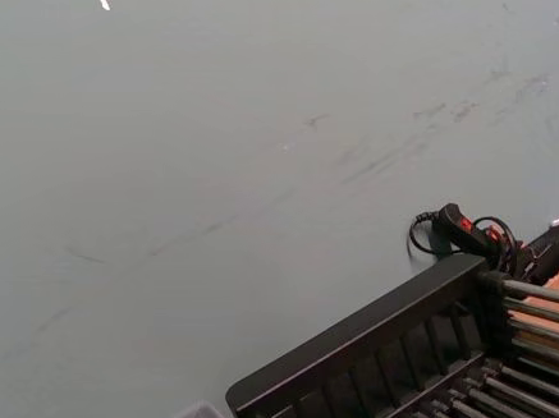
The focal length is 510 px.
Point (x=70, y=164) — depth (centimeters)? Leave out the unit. 36.4
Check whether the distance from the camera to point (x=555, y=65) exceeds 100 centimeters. nope
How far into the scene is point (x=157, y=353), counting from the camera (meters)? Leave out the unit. 0.413
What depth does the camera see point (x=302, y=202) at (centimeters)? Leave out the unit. 44.6
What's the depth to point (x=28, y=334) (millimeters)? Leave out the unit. 370
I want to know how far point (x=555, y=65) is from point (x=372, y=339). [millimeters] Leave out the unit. 363
